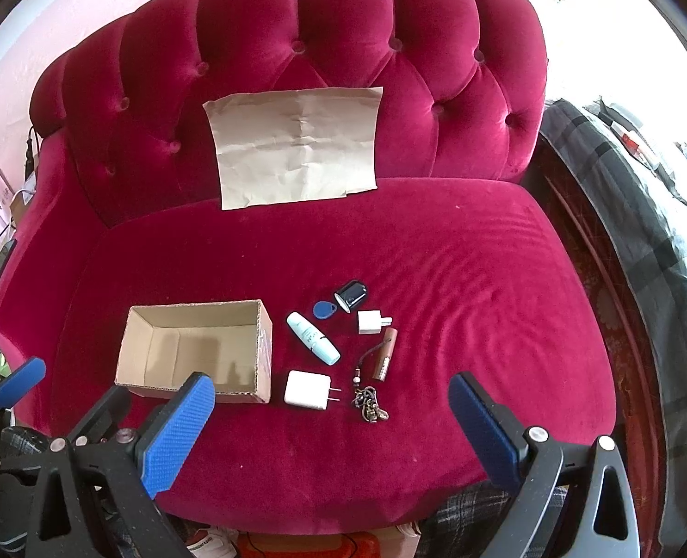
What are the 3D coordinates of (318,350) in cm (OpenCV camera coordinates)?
(-3.2, 9.2, 35.9)

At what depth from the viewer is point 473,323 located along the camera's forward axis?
1.291 feet

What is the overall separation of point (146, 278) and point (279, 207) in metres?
0.289

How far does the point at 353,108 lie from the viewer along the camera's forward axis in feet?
1.458

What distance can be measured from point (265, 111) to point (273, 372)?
0.425 meters

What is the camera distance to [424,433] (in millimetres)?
313

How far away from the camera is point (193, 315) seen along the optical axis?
355 millimetres

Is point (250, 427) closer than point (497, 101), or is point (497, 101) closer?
point (250, 427)

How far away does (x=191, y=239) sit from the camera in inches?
19.03

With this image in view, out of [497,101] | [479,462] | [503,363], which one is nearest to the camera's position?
[479,462]

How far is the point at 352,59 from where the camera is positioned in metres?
0.398

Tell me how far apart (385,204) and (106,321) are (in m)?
0.570

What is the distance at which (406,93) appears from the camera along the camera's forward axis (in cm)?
44.6

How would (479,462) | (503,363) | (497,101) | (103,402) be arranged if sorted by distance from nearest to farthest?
(103,402) < (479,462) < (503,363) < (497,101)

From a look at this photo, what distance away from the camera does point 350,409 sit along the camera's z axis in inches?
13.09

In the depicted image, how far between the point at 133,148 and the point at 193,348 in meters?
0.452

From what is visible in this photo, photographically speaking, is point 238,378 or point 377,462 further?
point 238,378

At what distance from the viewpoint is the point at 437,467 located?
0.946ft

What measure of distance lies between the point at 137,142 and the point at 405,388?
0.678 meters

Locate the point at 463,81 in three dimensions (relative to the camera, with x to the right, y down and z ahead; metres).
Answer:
(0.239, -0.393, 0.426)

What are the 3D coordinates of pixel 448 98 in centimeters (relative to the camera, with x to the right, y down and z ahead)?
(21.1, -36.4, 46.0)

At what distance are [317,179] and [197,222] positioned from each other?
0.254 meters
